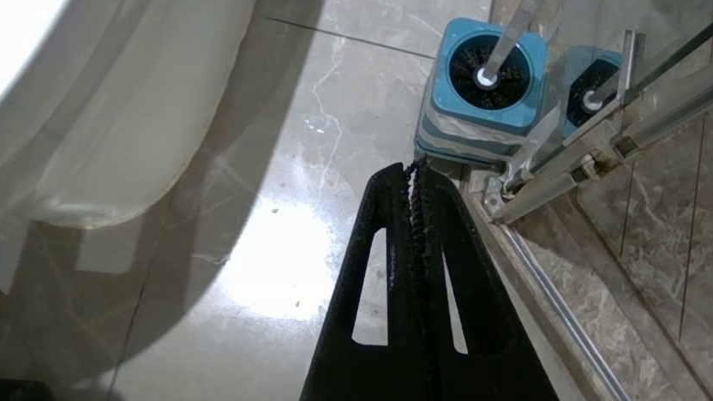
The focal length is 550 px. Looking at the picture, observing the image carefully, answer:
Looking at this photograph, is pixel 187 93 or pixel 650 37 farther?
pixel 187 93

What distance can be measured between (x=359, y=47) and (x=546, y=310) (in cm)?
38.7

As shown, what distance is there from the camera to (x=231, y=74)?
0.682m

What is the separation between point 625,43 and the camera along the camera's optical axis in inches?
14.64

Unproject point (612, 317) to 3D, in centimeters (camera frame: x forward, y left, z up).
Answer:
(60.4, -27.7, -12.7)

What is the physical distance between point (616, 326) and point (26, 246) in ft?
2.207

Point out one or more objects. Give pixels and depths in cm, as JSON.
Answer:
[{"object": "holder", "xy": [484, 93], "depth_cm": 53.8}]

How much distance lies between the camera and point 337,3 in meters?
0.714

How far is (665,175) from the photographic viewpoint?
26.29 inches

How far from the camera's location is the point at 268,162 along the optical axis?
668 mm

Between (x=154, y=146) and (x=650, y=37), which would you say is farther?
(x=154, y=146)

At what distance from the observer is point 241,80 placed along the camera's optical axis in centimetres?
68.3

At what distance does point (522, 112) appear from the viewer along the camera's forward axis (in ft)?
1.704

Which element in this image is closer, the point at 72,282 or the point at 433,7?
the point at 72,282

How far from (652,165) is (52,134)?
0.632 metres

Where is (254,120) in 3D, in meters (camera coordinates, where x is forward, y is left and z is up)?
(0.676, 0.125, 0.098)

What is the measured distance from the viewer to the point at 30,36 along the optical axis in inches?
10.83

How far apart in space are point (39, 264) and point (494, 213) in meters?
0.519
